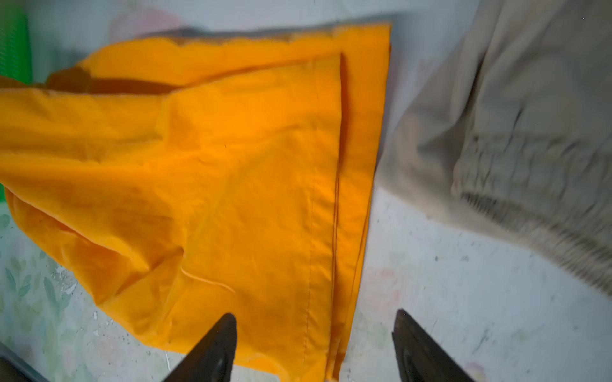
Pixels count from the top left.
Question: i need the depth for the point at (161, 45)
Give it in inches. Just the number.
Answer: 8.6

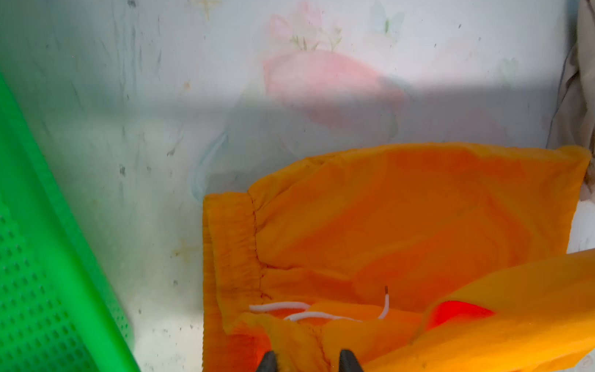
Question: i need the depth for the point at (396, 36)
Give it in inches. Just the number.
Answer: 12.1

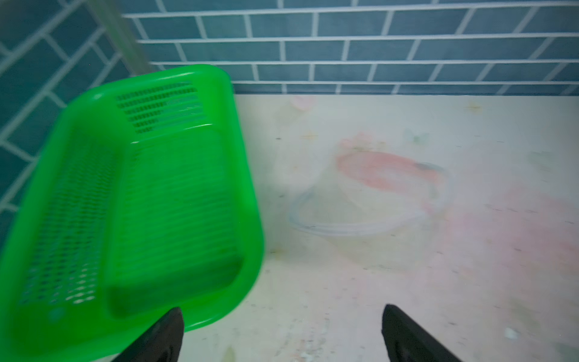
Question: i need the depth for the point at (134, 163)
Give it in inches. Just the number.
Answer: 14.5

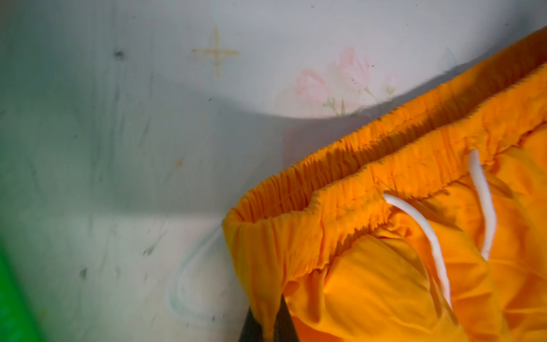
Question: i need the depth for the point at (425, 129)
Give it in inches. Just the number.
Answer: 5.9

